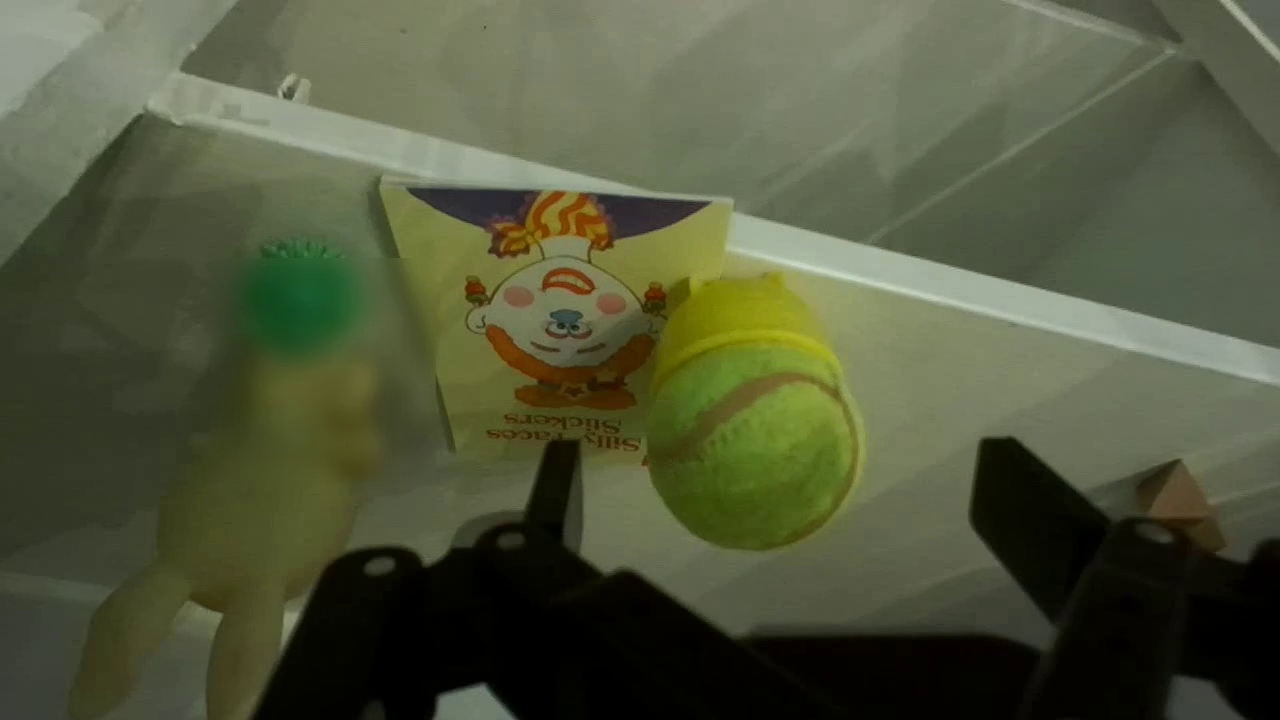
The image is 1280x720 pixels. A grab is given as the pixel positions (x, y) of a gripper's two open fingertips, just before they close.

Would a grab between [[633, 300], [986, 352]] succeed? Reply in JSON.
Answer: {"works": false, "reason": "misses"}

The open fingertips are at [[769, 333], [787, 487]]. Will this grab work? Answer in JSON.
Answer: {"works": true}

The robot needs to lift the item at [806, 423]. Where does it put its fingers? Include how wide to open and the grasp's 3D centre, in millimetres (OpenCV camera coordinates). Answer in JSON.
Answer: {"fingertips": [[638, 403], [868, 451]], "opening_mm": 71, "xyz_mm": [32, 18, 212]}

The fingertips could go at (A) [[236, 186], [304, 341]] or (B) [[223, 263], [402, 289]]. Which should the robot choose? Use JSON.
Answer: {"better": "B", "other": "blocked"}

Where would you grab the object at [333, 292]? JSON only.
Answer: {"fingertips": [[218, 234], [400, 314]]}

